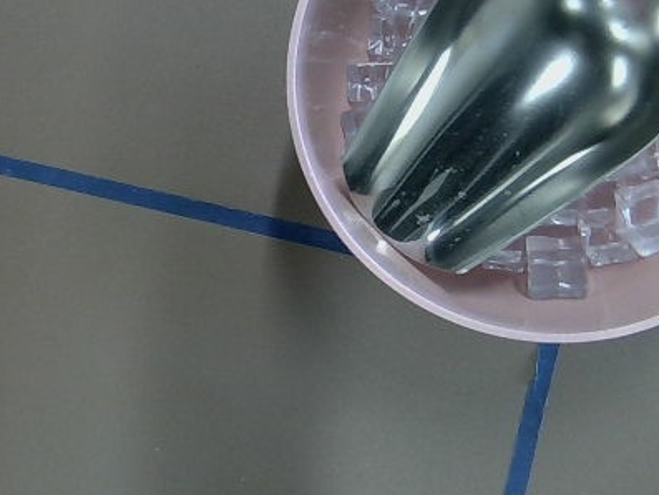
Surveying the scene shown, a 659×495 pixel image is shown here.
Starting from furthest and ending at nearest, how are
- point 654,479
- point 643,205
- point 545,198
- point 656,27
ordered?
point 654,479 → point 643,205 → point 545,198 → point 656,27

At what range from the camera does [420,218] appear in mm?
324

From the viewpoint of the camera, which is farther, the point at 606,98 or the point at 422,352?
the point at 422,352

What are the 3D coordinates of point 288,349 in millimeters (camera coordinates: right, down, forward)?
(-21, 52, 394)

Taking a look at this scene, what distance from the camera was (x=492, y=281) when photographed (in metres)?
0.34

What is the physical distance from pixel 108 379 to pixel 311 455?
11.2cm

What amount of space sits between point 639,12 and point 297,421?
0.24 metres

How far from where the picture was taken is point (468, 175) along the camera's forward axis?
31.2 centimetres

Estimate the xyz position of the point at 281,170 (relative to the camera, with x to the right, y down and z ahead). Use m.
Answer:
(-0.025, -0.040, 0.394)

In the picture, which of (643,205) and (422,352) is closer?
(643,205)

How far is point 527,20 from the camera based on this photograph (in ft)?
0.95

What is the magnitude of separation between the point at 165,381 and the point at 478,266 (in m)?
0.17

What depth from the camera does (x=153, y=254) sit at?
0.40 metres

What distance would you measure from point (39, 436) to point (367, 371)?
0.18 meters

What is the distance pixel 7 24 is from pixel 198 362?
0.21 metres

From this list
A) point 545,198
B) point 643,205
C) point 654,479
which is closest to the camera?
point 545,198

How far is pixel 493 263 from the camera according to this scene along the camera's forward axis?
33.6 cm

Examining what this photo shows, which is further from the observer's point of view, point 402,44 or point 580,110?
point 402,44

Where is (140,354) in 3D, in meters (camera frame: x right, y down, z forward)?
(-0.099, 0.056, 0.397)

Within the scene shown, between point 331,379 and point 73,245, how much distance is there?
15.2 cm

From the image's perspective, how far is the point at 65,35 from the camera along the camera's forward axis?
0.40m

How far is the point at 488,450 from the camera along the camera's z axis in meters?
0.39

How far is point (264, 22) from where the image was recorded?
39.3 centimetres
